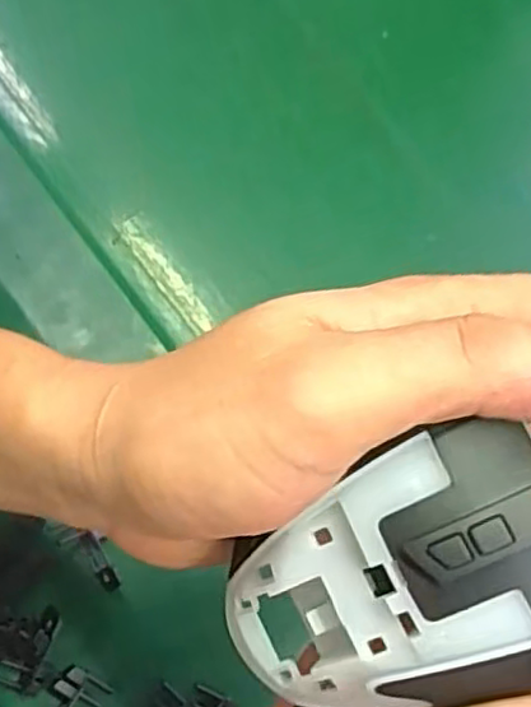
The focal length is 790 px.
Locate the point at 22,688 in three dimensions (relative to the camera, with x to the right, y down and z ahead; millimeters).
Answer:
(-117, 162, 351)

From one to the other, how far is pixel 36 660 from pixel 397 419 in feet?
0.86

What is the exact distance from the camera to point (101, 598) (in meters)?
0.38

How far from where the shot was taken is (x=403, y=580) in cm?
18.1

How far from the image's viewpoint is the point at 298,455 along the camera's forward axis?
173 mm

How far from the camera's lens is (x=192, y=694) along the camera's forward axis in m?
0.36

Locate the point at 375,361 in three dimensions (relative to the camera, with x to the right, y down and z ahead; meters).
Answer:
(0.022, 0.003, 0.176)

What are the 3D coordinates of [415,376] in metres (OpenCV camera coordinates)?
(0.030, 0.006, 0.173)

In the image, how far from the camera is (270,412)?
17.3 centimetres

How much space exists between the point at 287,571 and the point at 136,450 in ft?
0.16

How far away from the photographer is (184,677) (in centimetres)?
36.7

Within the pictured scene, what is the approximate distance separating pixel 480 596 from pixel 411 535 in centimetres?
2.0

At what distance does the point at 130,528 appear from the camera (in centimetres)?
21.0

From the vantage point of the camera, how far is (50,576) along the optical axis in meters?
0.37

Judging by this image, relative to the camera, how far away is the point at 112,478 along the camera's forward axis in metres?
0.19
